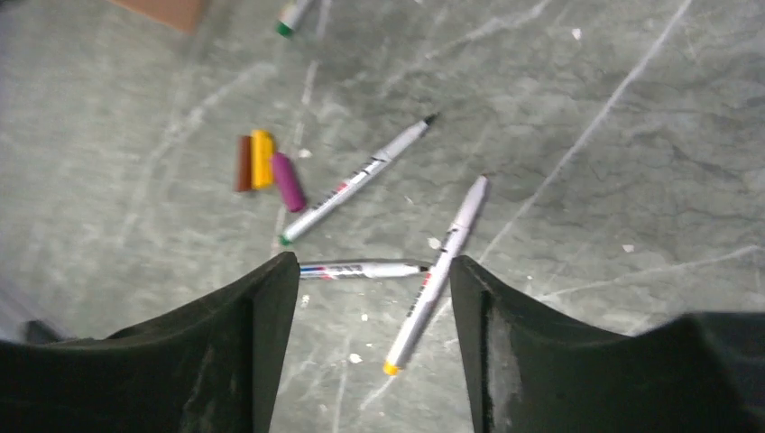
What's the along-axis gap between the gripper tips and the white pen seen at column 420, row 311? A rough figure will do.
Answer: 2 centimetres along the approach axis.
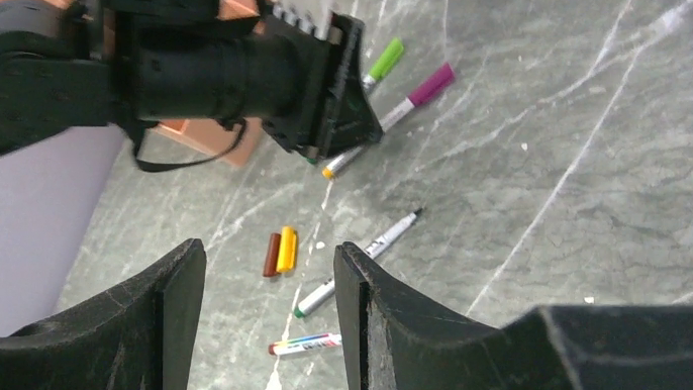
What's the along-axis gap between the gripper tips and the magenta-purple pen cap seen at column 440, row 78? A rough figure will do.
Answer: 23 centimetres along the approach axis.
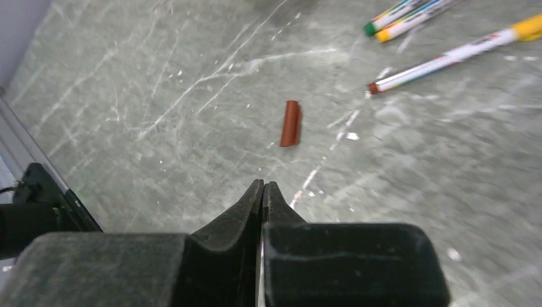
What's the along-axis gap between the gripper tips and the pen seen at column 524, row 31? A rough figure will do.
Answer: 10 centimetres along the approach axis.
